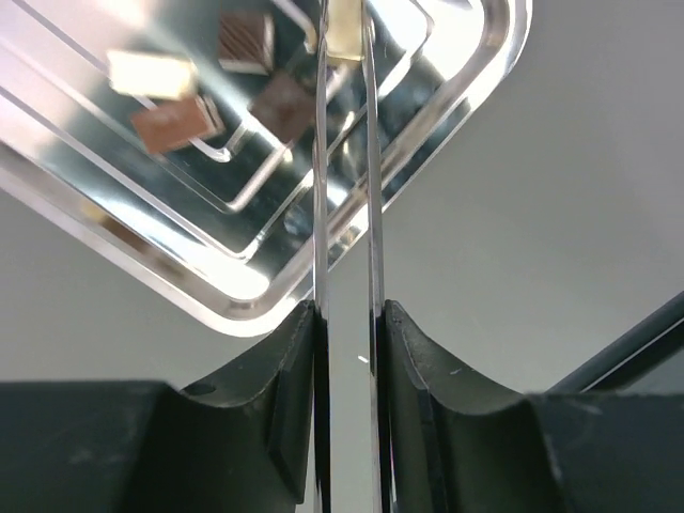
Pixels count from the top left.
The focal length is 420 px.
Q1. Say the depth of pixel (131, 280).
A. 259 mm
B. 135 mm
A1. A.

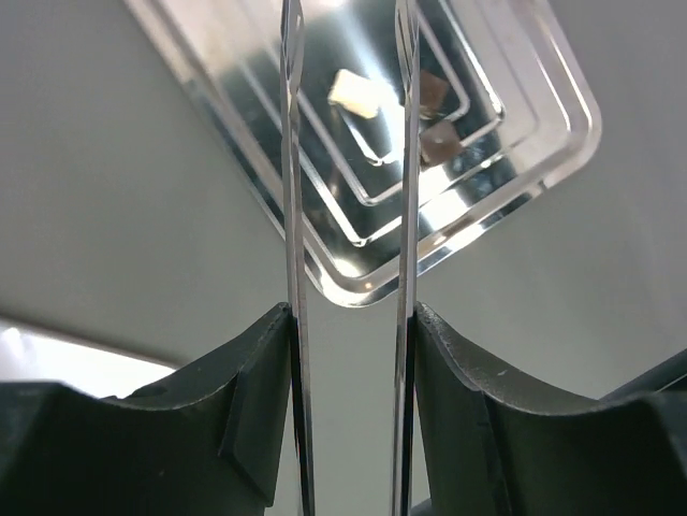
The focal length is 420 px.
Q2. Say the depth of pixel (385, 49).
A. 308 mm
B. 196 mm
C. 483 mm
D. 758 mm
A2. A.

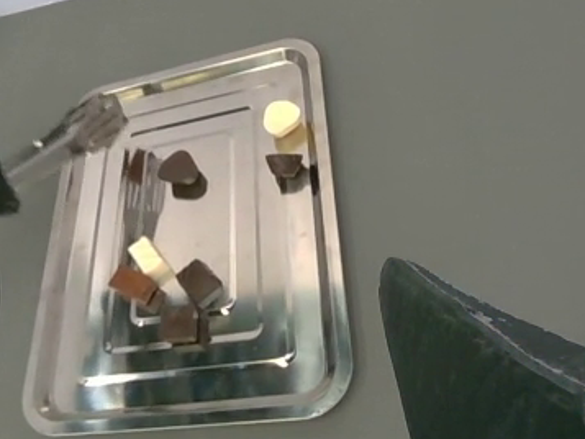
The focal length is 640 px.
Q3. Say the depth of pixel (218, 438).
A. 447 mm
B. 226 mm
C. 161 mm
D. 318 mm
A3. A.

